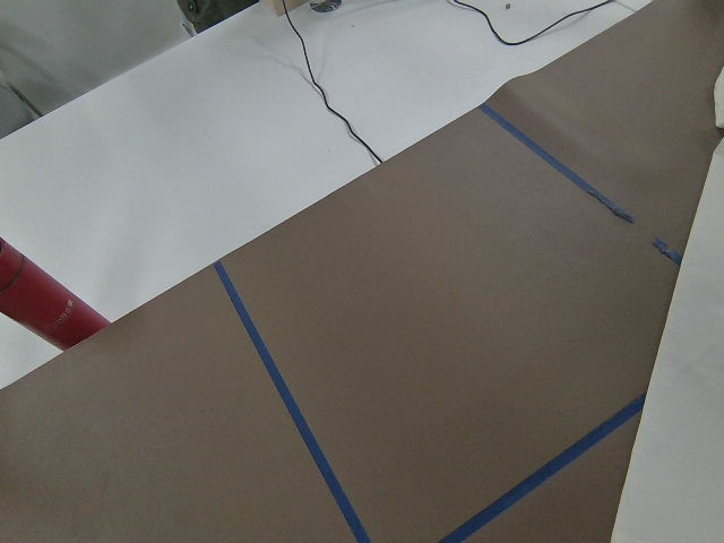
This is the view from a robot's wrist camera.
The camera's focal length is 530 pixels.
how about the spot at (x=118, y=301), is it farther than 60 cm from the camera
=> yes
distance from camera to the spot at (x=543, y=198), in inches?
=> 23.6 in
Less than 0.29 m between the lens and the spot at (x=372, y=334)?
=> no
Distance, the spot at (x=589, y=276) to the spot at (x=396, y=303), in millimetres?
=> 199 mm
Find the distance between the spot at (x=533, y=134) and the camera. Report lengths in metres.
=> 0.653 m
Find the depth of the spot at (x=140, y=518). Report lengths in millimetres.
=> 495 mm
